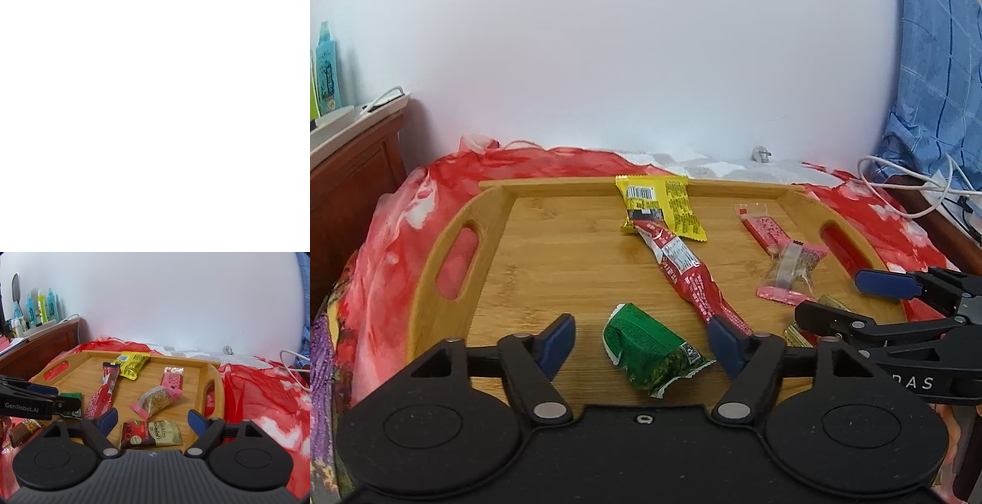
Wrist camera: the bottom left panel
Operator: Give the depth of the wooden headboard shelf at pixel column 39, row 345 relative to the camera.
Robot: About 0.405 meters.
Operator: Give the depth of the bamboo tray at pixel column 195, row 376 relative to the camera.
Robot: About 0.272 meters.
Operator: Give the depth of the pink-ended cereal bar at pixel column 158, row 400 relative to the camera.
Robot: About 0.187 meters.
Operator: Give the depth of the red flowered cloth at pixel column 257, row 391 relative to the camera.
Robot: About 0.229 meters.
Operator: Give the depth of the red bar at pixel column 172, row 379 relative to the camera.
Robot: About 0.255 meters.
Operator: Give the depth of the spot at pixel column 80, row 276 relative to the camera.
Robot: About 0.500 meters.
